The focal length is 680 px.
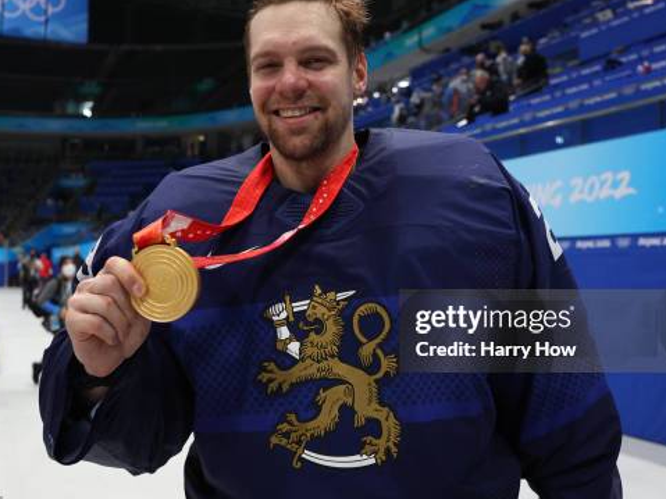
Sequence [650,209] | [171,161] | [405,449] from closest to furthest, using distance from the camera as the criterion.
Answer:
[405,449]
[650,209]
[171,161]

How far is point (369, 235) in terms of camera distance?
1.11 m

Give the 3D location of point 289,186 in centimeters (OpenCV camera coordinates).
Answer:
(-8, -11, 120)

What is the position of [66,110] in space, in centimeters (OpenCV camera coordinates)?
(-1269, -661, 3192)

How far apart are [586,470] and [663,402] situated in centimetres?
330

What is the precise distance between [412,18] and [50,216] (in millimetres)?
17262

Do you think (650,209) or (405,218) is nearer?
(405,218)

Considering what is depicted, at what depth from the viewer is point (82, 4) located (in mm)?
22689

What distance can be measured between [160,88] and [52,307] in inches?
1024

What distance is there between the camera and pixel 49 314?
8078 mm

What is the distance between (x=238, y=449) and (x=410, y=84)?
15896mm

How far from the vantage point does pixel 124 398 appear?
1074 millimetres

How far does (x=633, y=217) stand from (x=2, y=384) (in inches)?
228

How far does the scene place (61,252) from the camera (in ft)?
72.2

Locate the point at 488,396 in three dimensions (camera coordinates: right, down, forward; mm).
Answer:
(250, 236, 1099)

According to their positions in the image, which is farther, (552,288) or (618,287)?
(618,287)

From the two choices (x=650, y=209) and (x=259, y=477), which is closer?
(x=259, y=477)

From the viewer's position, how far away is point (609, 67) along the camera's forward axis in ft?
26.0

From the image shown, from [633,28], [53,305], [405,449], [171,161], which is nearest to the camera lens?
[405,449]

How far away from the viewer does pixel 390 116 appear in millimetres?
15285

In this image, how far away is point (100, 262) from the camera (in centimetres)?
117

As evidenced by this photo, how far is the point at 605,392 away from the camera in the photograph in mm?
1170

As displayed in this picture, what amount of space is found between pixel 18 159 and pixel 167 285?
33554mm
